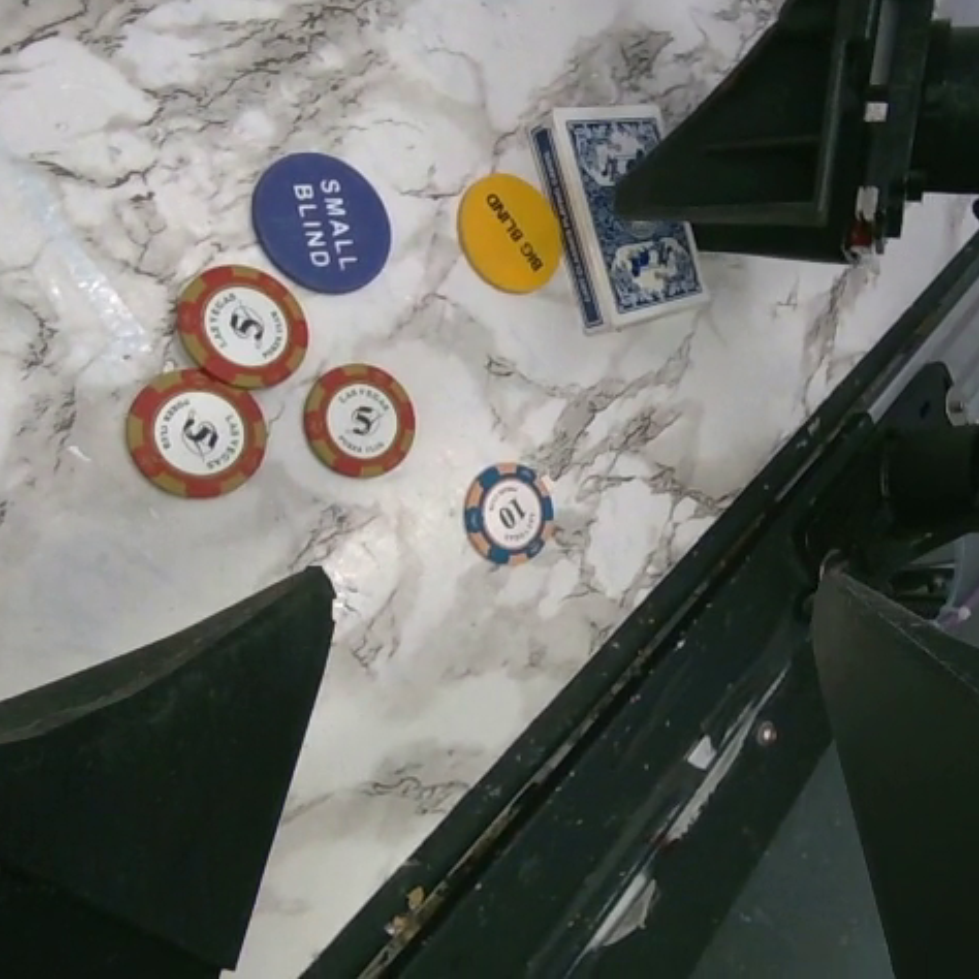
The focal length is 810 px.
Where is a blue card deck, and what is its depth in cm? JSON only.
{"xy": [633, 271], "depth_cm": 35.0}
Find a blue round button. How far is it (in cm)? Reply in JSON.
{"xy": [321, 219], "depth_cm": 27.6}
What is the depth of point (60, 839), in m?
0.077
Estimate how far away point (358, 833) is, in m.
0.276
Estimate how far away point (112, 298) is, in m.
0.236
